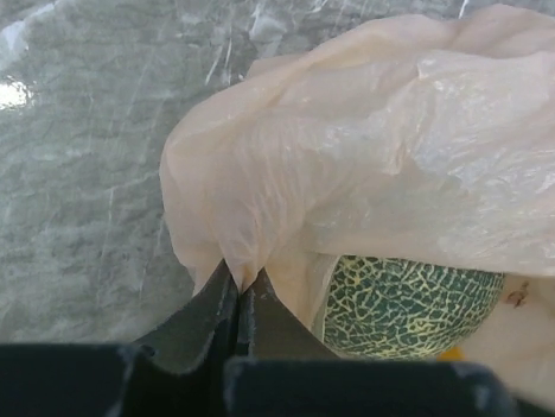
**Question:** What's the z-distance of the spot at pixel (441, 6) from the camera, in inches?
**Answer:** 13.5 inches

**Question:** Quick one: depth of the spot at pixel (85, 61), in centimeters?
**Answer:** 23.7 centimeters

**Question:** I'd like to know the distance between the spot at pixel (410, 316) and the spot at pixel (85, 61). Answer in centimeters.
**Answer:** 20.1 centimeters

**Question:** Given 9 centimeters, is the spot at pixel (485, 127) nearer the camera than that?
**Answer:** No

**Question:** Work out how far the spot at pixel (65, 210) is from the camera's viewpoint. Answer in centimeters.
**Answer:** 23.9 centimeters

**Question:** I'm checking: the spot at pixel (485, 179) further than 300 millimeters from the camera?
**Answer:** No

